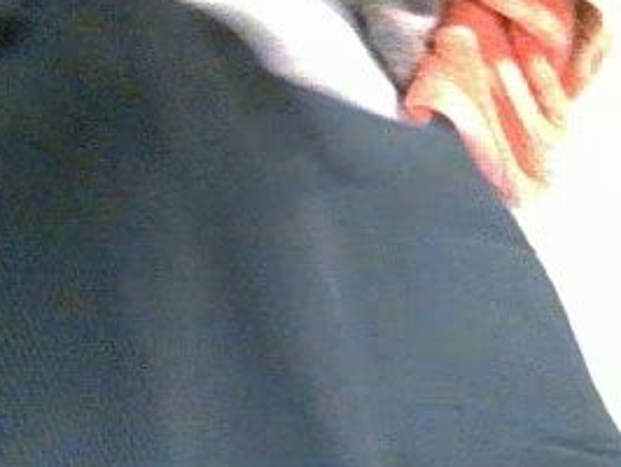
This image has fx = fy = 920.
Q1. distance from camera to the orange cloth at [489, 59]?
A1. That's 46.3cm.

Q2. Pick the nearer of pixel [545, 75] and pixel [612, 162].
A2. Pixel [545, 75] is closer.

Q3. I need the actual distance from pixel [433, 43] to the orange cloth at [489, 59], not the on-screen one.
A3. Just about 3.0cm.

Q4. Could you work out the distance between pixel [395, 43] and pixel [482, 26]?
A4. Close to 4.2cm.

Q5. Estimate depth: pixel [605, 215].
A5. It's roughly 76.2cm from the lens.

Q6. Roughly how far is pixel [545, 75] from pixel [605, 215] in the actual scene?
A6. Roughly 30.1cm.

